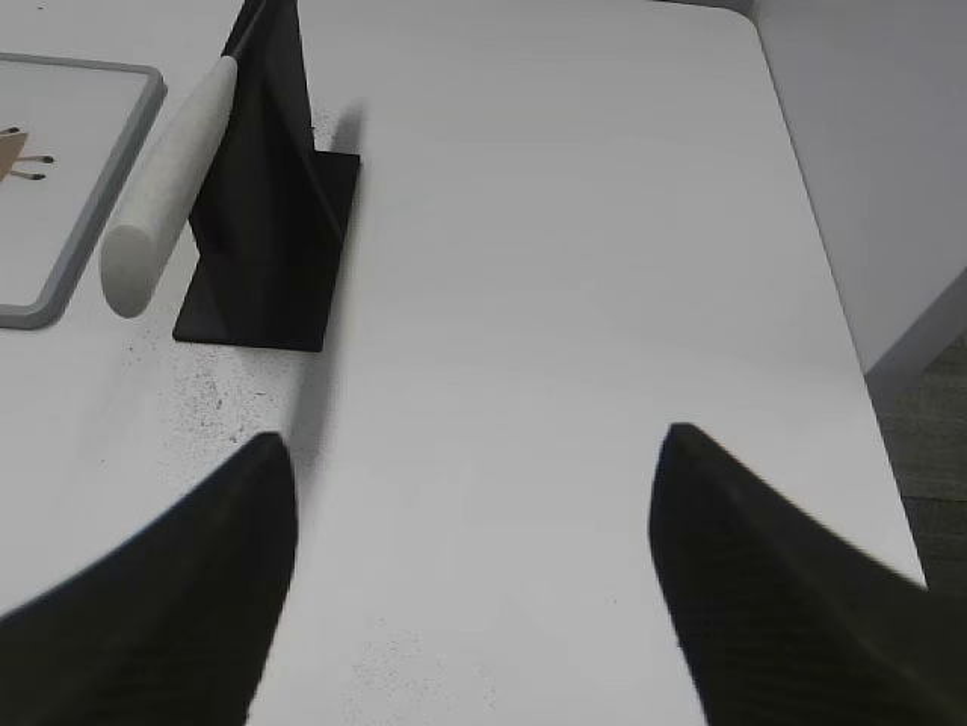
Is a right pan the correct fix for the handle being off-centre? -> no
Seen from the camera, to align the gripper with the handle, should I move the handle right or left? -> right
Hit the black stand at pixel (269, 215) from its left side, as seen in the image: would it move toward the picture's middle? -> yes
